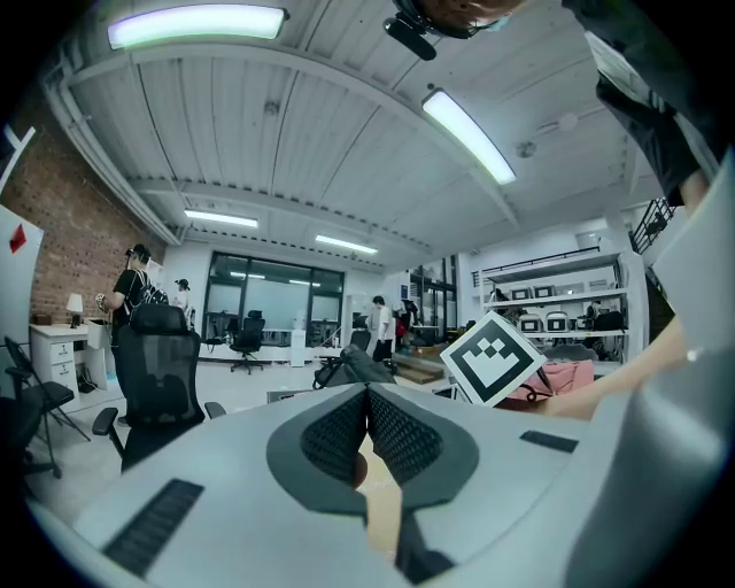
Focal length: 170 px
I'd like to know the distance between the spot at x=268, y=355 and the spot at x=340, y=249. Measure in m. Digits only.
3.13
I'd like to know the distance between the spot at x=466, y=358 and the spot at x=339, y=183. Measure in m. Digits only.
2.55
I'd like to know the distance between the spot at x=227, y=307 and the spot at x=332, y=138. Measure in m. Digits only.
4.07
